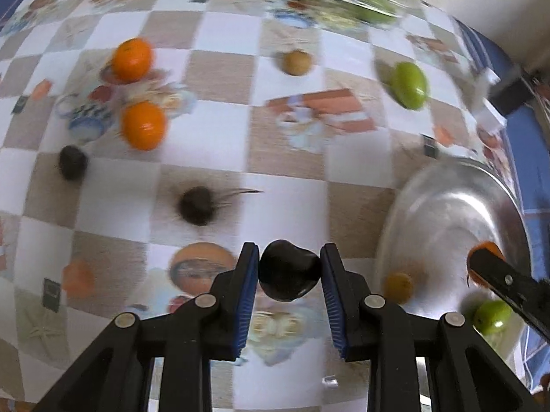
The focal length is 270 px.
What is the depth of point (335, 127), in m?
0.237
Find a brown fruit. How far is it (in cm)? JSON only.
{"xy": [297, 62], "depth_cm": 22.9}
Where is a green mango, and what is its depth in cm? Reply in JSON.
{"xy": [410, 86], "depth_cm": 24.3}
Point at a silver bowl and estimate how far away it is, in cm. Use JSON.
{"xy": [448, 204], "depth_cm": 23.6}
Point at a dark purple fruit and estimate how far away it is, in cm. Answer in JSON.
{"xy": [289, 276], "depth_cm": 11.1}
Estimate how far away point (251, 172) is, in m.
0.207
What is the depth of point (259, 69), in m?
0.240
